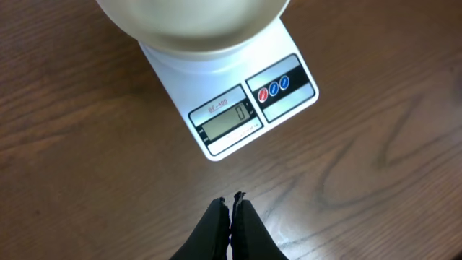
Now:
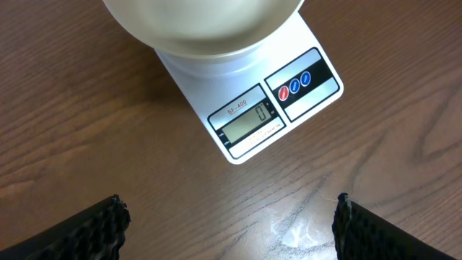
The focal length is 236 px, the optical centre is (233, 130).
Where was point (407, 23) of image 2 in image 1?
[377, 39]
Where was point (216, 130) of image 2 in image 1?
[196, 126]
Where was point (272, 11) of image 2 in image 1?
[256, 16]
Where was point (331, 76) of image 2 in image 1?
[308, 82]
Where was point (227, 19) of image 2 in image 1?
[212, 20]
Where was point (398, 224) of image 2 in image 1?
[362, 223]
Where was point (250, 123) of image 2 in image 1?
[229, 121]
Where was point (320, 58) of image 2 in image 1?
[299, 64]
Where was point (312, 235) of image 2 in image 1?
[283, 232]
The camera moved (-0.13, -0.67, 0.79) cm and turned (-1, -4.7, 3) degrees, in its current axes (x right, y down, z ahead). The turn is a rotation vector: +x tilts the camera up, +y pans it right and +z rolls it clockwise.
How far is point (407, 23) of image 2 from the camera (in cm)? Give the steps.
Same point in image 1: (377, 39)
Lens distortion: small
With the camera's turn undone = (377, 39) rotated by (1, 4.7, -3) degrees = (401, 21)
Parallax in x = 401 − 407 = -6 px, too small to triangulate
Depth by eye ≈ 27.5 cm
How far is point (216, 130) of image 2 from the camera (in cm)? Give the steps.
Same point in image 1: (196, 126)
Lens distortion: small
With the camera's turn undone = (196, 126) rotated by (1, 4.7, -3) degrees = (215, 123)
Parallax in y = 123 − 130 = -7 px, too small to triangulate
Depth by eye ≈ 24.9 cm
